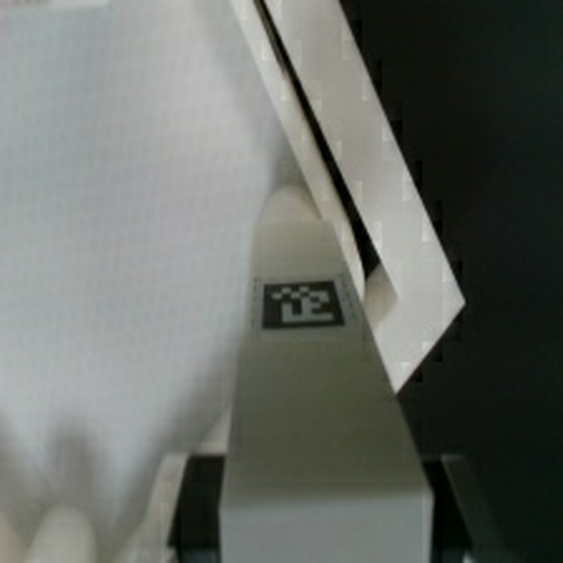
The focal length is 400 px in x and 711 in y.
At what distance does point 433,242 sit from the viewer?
157 millimetres

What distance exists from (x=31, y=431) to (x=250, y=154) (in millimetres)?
141

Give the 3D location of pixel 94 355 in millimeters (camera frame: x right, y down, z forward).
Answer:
(-95, 22, 197)

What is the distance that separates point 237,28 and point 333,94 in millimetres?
48

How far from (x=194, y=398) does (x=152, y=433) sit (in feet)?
0.085

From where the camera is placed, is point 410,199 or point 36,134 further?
point 36,134

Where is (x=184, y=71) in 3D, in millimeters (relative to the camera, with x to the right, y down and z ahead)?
(-43, -50, 171)

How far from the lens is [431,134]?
0.176 meters

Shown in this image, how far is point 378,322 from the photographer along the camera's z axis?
0.166 metres

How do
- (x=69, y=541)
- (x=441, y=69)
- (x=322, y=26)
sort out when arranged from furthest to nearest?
(x=69, y=541)
(x=441, y=69)
(x=322, y=26)

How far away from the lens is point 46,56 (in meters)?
0.171

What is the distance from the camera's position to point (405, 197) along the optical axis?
6.06 inches

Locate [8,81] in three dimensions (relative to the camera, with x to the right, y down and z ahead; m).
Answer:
(-0.120, -0.048, 0.172)

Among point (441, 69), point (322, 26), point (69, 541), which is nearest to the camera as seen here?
point (322, 26)

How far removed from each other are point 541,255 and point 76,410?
23.2 centimetres

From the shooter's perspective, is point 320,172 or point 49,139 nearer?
point 320,172

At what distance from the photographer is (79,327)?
7.67 inches

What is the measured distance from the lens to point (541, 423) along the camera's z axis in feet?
0.672

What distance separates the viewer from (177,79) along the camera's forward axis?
171 mm

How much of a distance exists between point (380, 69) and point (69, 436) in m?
0.184

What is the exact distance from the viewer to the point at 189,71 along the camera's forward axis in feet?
0.560

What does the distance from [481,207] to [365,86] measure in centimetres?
7.3

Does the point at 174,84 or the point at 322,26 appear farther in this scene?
the point at 174,84
